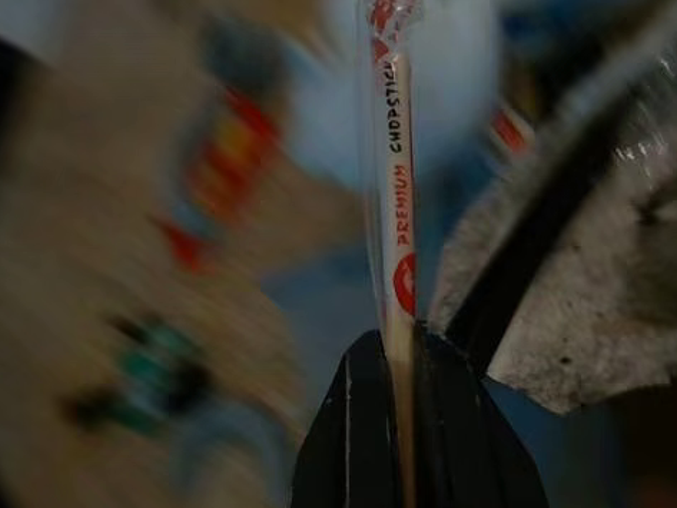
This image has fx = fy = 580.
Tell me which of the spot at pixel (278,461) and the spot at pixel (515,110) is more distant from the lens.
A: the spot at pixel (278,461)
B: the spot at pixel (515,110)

A

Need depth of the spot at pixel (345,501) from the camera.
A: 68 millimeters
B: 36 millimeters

A

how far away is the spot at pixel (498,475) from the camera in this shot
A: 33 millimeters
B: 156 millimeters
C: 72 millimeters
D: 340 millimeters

C

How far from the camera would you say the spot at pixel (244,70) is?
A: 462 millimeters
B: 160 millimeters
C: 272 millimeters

C

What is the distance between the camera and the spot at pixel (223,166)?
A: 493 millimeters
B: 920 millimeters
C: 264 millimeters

C

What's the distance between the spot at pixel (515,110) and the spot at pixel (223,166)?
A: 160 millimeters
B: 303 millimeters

A

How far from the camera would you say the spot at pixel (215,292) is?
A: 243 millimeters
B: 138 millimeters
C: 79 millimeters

A

